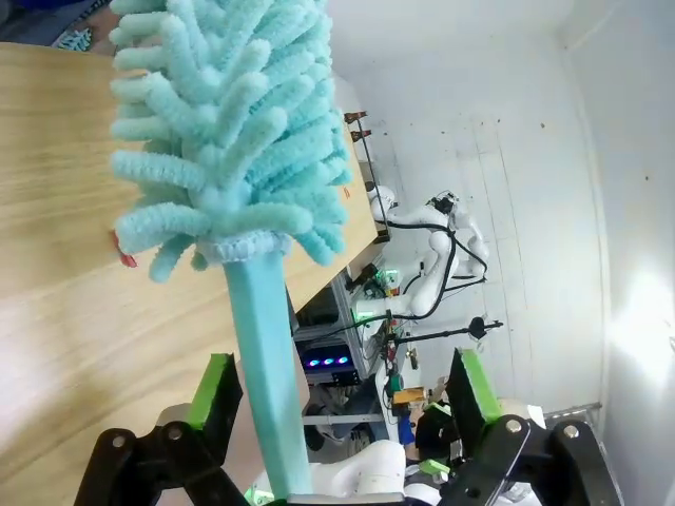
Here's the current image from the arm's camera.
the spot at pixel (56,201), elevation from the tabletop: 0.0cm
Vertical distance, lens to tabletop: 32.7cm
